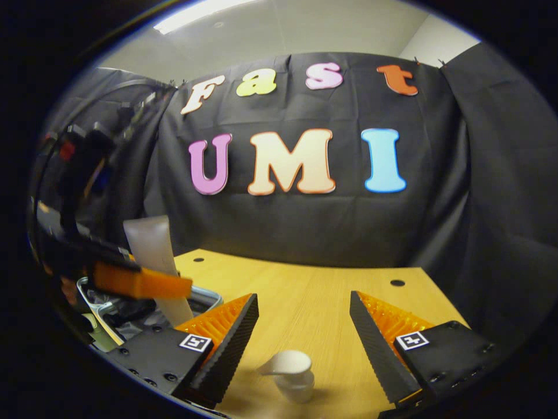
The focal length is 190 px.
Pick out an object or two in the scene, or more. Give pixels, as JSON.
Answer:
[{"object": "white pump bottle", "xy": [291, 372]}]

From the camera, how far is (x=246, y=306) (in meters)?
0.13

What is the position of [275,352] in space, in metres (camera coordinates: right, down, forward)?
(-0.022, 0.326, 0.269)

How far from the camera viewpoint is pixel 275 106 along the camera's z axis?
76.9cm

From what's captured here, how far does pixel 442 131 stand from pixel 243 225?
109.6 cm

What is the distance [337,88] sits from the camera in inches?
27.10

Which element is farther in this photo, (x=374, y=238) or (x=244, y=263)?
(x=244, y=263)

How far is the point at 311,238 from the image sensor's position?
75.8cm

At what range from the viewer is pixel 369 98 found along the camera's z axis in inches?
25.52

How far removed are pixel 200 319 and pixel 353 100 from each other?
37.71 inches

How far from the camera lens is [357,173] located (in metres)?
0.69

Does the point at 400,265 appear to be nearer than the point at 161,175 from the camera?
Yes

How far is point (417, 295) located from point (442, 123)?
882mm

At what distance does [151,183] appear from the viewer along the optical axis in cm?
96.9

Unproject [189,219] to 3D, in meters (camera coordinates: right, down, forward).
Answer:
(-0.486, 0.055, 0.924)

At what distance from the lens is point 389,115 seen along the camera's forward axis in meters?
0.63

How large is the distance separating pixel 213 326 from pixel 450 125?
1126 millimetres
